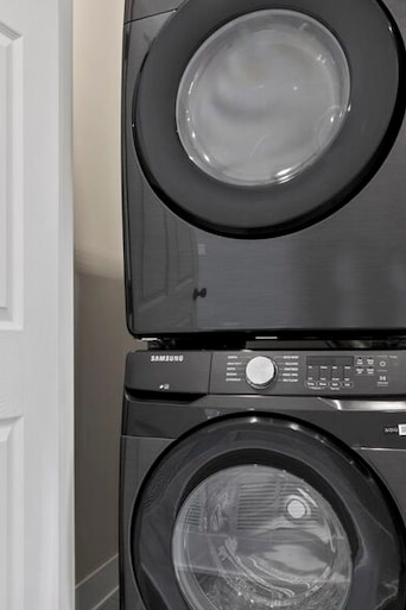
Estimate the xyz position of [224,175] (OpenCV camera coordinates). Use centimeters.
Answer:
(4, -26, 133)

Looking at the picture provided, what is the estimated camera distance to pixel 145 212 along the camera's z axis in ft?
4.49

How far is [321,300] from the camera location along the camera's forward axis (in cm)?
123

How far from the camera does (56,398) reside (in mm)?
1335

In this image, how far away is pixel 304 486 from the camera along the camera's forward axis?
1.20m

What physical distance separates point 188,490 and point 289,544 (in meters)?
0.22

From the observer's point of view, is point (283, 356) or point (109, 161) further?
point (109, 161)

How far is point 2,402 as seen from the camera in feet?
3.82

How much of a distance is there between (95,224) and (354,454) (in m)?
1.37

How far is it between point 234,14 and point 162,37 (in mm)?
157

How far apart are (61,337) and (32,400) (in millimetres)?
169

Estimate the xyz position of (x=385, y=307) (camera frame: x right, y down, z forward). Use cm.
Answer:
(33, 1, 119)

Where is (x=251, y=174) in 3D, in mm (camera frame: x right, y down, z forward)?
(95, -257, 1313)

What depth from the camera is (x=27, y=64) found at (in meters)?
1.27

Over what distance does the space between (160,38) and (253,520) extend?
979 mm

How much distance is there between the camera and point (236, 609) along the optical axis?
1247 millimetres

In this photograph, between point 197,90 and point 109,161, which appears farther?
point 109,161

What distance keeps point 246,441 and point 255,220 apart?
42 cm

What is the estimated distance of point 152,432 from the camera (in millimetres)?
1309

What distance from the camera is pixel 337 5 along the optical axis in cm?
123
